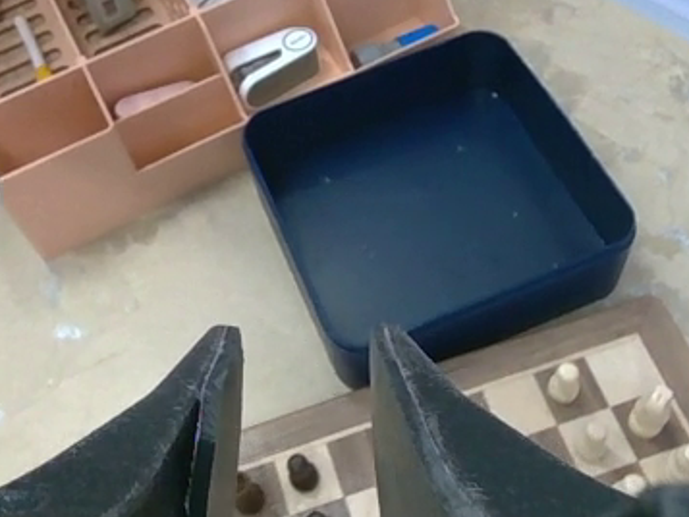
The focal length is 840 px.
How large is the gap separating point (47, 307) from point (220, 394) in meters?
0.466

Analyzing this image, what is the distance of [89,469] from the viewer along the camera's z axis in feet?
0.268

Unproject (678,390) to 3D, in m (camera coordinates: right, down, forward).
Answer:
(0.176, 0.070, 0.449)

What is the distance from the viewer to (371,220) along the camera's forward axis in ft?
1.804

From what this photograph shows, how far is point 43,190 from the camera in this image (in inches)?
20.03

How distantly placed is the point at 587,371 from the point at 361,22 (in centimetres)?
29.8

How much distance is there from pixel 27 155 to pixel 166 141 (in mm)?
91

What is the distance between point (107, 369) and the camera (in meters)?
0.515

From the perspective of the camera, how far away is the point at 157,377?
1.671 ft

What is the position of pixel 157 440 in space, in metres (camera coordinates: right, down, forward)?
(-0.020, 0.020, 0.091)

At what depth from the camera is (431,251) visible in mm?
534

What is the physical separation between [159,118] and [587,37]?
315mm

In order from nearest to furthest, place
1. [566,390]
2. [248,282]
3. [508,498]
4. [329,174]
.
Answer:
[508,498] → [566,390] → [248,282] → [329,174]

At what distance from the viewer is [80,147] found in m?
0.497

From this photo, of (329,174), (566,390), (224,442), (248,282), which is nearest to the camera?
(224,442)

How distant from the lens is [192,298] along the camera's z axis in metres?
0.536

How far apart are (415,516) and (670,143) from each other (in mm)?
530

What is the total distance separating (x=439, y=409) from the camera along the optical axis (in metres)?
0.101

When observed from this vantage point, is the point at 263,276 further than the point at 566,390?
Yes

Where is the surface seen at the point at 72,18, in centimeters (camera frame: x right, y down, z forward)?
(-22.1, -19.5, 66.9)

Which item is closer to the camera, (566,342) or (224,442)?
(224,442)

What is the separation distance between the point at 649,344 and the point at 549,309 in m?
0.056

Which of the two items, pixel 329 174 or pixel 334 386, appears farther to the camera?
pixel 329 174
